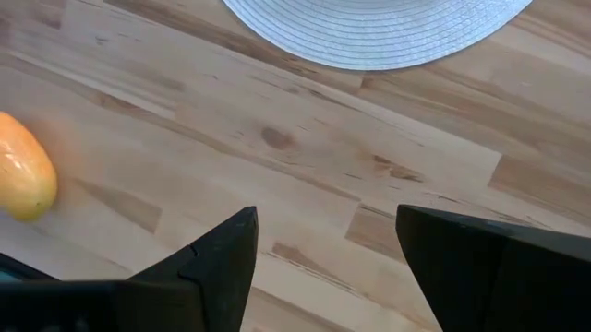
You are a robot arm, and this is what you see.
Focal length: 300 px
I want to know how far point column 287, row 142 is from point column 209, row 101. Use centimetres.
Looks like 9.1 cm.
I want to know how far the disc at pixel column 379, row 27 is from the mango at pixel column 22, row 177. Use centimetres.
Looks like 37.7 cm.
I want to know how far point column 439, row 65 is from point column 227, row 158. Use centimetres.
Looks like 22.1 cm.
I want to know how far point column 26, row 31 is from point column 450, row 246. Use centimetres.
Looks like 45.5 cm.
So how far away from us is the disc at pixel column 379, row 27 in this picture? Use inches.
Somewhere near 10.8 in.
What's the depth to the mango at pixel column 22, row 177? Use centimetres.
Looks like 29.5 cm.
